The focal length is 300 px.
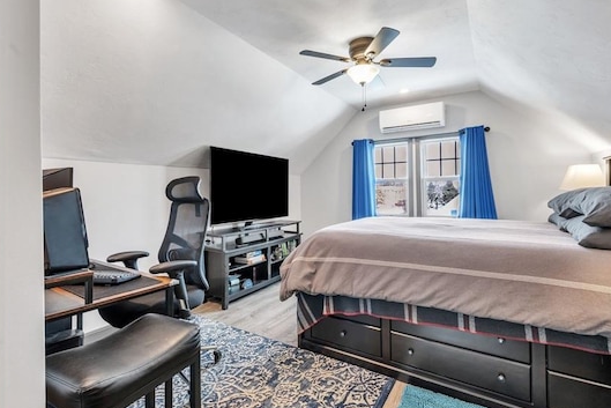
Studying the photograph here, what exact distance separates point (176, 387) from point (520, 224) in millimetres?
2948

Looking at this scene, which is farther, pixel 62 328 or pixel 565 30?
pixel 62 328

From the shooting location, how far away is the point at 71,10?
5.68 ft

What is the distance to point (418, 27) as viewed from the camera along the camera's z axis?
95.0 inches

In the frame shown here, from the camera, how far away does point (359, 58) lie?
8.05ft

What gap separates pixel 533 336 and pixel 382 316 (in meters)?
0.79

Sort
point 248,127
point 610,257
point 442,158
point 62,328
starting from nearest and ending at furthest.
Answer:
point 610,257 < point 62,328 < point 248,127 < point 442,158

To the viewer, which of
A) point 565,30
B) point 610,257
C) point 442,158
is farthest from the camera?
point 442,158

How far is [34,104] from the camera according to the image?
2.51 ft

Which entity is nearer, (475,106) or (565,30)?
(565,30)

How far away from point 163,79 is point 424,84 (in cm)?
298

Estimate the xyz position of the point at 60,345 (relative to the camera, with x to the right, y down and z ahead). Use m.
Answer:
(-1.27, 0.72, 1.62)

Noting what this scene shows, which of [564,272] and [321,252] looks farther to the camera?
[321,252]

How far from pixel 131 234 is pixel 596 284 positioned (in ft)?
11.0

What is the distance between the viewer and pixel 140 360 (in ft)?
3.54

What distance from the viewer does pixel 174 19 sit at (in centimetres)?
210

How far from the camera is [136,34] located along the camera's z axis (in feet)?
6.68

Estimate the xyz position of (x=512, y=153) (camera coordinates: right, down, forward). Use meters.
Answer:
(2.68, -0.67, 3.91)

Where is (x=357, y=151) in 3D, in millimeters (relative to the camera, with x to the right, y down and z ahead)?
(831, -839, 4803)

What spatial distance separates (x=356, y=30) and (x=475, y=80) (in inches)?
79.5

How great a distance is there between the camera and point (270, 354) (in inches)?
91.7

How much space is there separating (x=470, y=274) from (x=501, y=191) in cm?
289

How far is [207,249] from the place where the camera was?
11.2 feet
